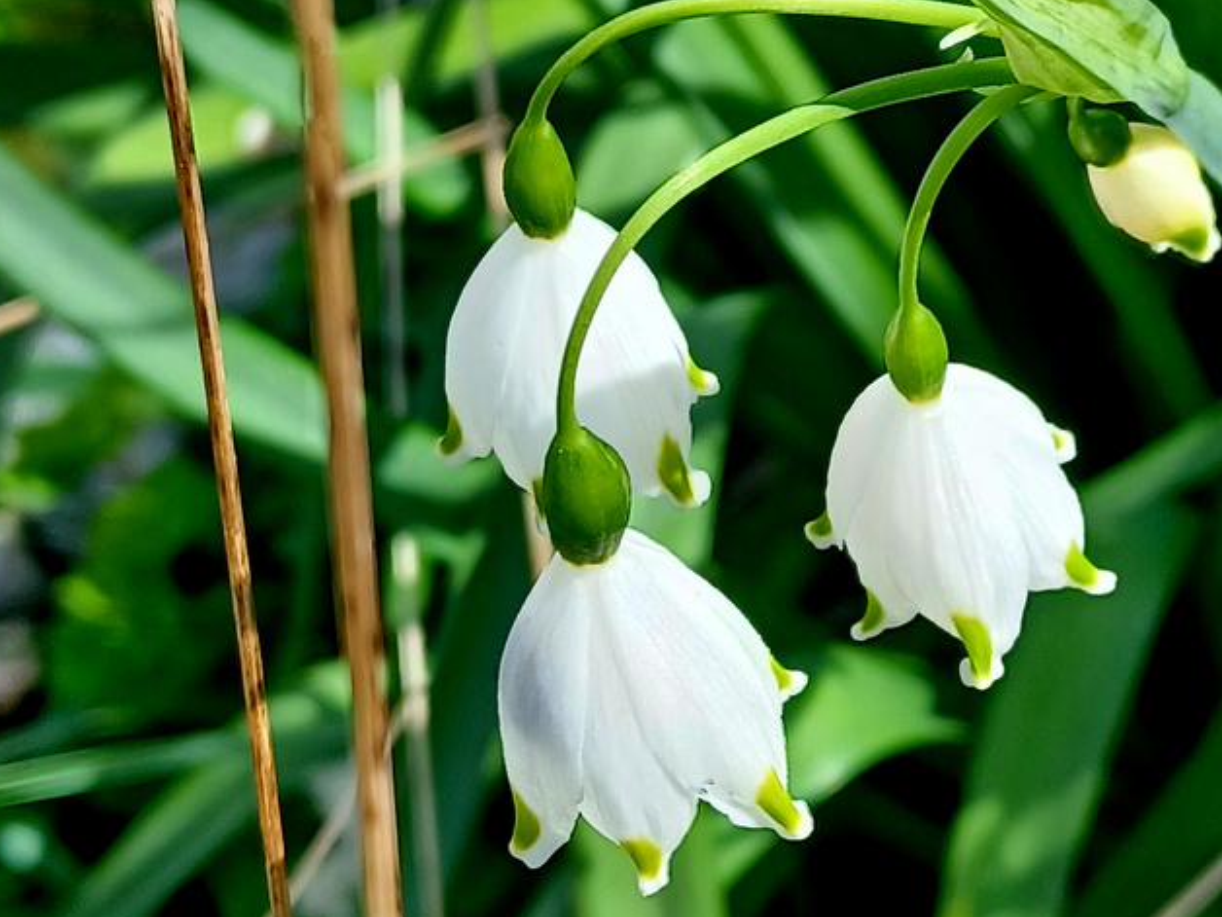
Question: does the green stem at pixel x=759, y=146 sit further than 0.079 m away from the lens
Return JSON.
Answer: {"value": true}

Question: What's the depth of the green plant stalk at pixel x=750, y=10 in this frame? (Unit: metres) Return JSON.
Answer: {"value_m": 0.160}

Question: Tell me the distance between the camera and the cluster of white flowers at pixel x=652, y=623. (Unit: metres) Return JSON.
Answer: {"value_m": 0.170}

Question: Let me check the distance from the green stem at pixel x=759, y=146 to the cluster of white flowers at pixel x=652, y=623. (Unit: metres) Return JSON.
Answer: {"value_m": 0.032}

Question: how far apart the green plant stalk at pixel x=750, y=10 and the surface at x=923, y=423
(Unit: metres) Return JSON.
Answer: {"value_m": 0.034}

